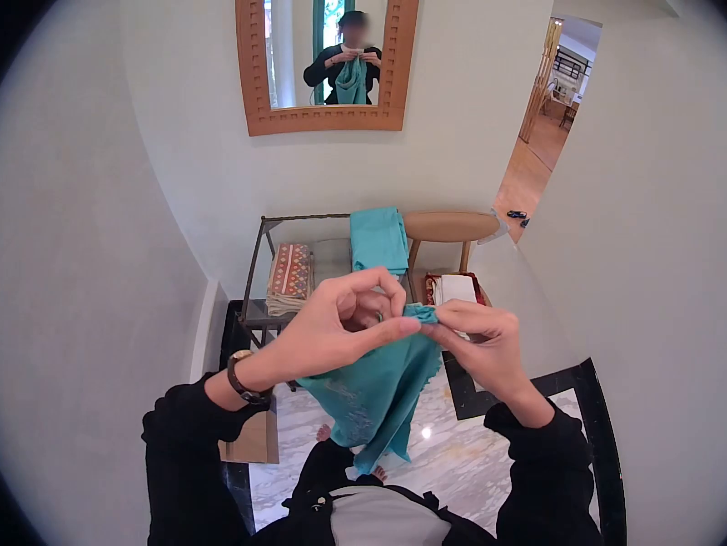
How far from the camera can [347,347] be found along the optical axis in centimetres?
20.5

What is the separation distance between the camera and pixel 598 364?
4.337 feet

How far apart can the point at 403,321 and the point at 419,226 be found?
969 millimetres

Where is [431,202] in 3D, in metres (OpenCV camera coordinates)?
(0.275, -0.288, 1.088)

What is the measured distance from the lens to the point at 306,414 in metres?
1.420

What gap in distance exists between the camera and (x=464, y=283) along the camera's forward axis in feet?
3.964

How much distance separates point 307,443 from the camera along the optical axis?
1.275m

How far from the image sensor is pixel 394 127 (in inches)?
34.62

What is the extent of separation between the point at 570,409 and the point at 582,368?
0.391 metres

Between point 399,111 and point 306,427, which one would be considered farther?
point 306,427

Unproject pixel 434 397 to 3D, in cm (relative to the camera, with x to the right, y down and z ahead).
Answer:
(40.2, 71.5, 145.9)

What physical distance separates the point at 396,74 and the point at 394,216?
1.783 ft

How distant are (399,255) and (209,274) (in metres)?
1.209

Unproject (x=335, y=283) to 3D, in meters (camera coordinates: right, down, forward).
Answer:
(-0.022, 0.008, 0.217)

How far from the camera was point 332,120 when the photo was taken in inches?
33.56

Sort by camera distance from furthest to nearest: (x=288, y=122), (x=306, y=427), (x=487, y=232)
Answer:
(x=306, y=427)
(x=487, y=232)
(x=288, y=122)

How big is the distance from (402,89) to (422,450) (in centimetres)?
166.3

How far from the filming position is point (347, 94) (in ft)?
4.818

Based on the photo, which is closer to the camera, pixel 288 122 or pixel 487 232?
pixel 288 122

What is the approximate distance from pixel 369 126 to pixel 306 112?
0.226 meters

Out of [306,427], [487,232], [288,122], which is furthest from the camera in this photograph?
[306,427]

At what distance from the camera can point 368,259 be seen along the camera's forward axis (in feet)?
3.051
